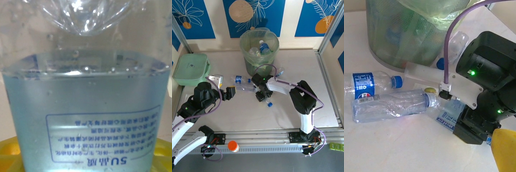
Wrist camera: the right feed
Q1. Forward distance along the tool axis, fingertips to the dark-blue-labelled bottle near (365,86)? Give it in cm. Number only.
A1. 24.1

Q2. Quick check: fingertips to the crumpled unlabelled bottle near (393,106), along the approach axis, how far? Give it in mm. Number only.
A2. 217

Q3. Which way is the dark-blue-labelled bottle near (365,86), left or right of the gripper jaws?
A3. left

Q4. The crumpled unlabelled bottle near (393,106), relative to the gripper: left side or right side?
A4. left

